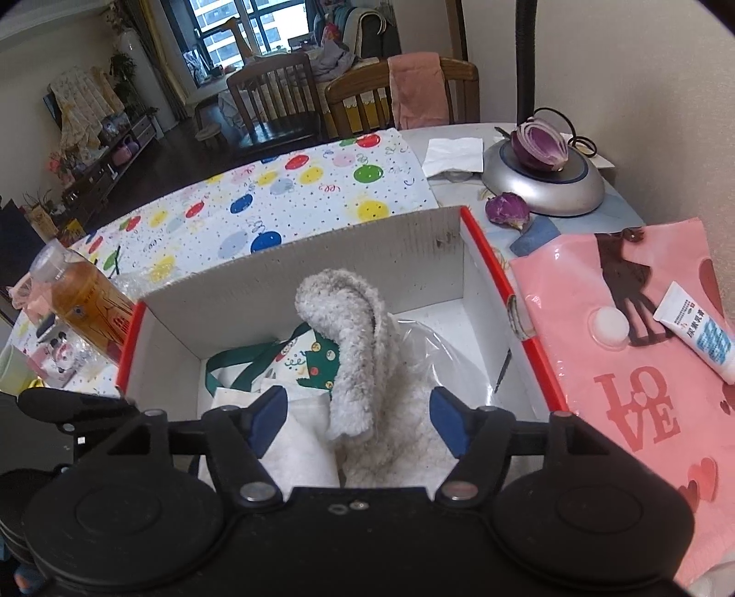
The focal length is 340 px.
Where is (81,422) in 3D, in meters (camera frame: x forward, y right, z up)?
(0.134, -0.155, -0.061)

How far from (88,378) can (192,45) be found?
5.327 metres

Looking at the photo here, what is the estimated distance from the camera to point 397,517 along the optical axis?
0.162 feet

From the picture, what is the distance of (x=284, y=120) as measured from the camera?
5.234 feet

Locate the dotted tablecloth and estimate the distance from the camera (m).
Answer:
(299, 198), 0.479 m

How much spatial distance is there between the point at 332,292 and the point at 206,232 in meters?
0.360

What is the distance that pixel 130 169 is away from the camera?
3.167 metres

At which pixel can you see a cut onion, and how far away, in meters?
(539, 145), 0.334 meters

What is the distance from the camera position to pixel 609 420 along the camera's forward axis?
200 mm

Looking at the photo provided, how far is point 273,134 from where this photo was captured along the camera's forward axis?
1.452 meters

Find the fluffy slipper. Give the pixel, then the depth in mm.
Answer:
[353,340], 195 mm

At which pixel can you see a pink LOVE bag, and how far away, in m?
(643,348), 0.232 m

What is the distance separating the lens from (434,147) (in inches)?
19.30

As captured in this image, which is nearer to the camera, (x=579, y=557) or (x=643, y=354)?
(x=579, y=557)

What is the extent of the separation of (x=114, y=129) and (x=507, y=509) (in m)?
4.678

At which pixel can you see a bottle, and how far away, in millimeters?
[83, 299], 244 millimeters

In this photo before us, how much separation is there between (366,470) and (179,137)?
14.898 ft

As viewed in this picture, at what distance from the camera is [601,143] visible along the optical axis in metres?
0.419

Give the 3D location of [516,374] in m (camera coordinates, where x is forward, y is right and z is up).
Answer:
(0.190, 0.093, -0.037)

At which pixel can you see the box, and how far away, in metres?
(321,249), 0.253 metres

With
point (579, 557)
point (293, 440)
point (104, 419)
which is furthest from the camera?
point (293, 440)

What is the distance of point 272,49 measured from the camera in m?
3.598

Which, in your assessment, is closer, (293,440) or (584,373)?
(293,440)
